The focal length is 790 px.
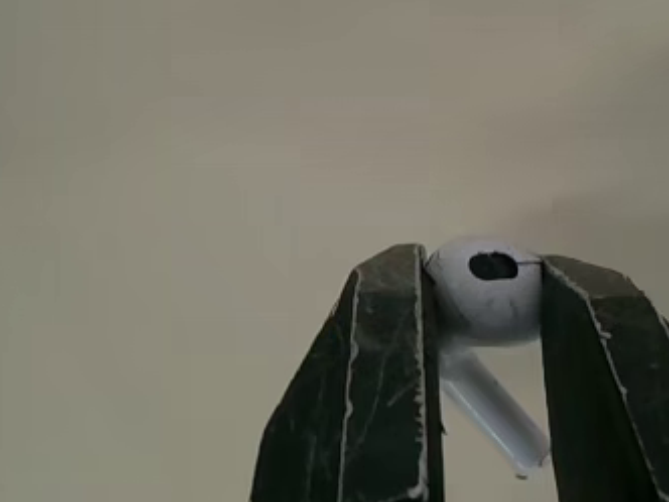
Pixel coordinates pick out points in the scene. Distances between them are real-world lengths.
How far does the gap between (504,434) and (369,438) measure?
4.8 cm

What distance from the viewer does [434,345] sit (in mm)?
81

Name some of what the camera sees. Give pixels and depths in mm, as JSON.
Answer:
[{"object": "white earbud", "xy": [484, 289], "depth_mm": 94}]

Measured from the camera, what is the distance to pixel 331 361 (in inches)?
2.89

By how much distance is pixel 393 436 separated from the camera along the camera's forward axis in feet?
0.215

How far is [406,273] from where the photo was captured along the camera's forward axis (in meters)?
0.088

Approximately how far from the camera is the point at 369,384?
0.231 feet

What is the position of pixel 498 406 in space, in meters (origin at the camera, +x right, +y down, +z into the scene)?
(0.023, 0.021, 0.108)

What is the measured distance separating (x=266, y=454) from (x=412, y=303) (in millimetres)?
22

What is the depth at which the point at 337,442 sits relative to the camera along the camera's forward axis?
6.6cm

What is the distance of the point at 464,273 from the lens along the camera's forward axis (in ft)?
0.311

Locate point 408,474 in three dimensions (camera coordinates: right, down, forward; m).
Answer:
(0.006, 0.017, 0.062)

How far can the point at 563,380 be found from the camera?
0.282ft
